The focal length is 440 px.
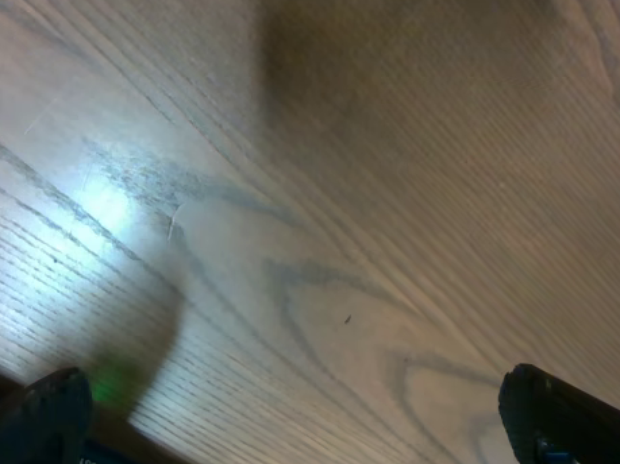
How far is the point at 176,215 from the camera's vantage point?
0.254m

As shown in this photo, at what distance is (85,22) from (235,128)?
0.090 metres

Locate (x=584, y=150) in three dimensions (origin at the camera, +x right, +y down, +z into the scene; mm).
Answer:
(175, -52, 283)

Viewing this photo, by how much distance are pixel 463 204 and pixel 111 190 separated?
0.213m

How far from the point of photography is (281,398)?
0.308 m

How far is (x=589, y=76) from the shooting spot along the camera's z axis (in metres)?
0.268

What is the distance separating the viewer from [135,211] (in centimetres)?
24.9

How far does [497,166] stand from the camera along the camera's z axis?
277mm

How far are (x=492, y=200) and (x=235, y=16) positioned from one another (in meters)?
0.189

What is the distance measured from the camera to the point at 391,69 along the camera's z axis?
24.7cm

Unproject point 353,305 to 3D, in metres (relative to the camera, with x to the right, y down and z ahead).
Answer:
(0.028, 0.049, 0.293)

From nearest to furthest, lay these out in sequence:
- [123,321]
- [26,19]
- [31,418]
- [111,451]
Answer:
1. [31,418]
2. [26,19]
3. [123,321]
4. [111,451]

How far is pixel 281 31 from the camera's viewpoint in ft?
0.758

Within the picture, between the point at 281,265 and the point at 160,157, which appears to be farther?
the point at 281,265

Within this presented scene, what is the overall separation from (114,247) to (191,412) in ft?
0.423

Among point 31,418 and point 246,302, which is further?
point 246,302

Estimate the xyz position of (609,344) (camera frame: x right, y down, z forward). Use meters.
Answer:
(0.231, 0.087, 0.343)

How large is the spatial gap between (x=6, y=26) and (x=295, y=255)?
0.634 feet

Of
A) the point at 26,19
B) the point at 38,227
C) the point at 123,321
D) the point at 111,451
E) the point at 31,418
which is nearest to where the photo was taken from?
the point at 31,418

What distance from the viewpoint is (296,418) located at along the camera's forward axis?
31.7 centimetres

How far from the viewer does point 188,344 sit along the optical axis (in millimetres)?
283

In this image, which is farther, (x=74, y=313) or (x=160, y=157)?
(x=74, y=313)

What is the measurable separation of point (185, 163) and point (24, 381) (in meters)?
0.177
